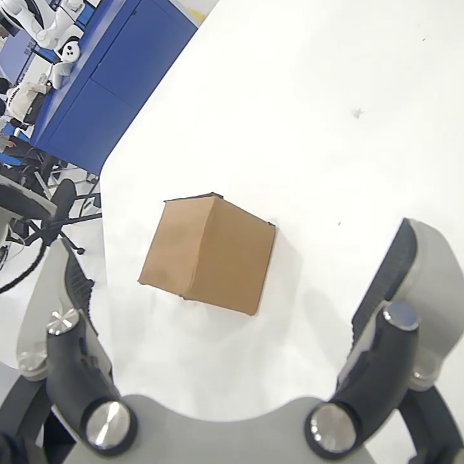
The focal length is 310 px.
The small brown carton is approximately 105 mm in width.
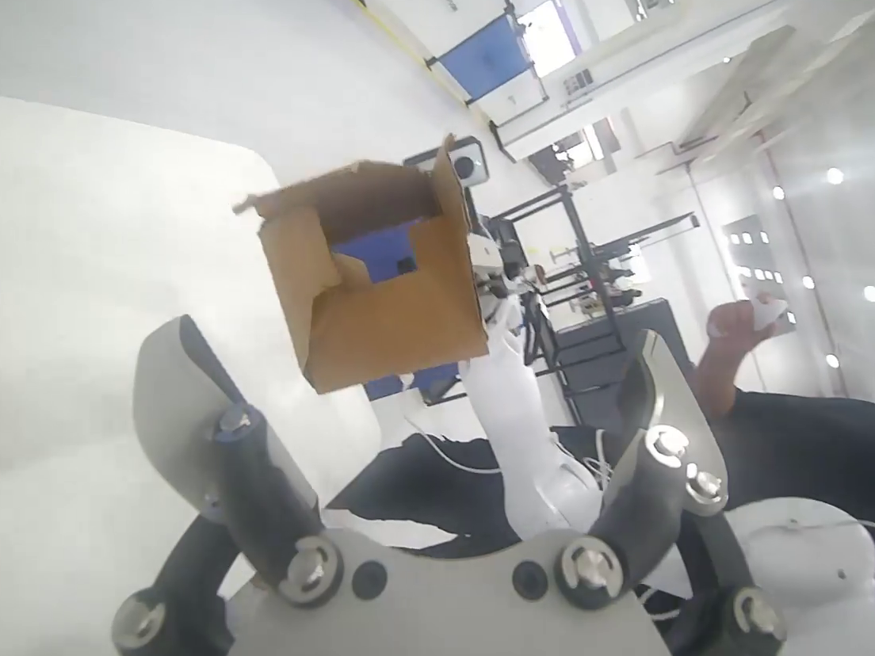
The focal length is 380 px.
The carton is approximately 86 mm in width.
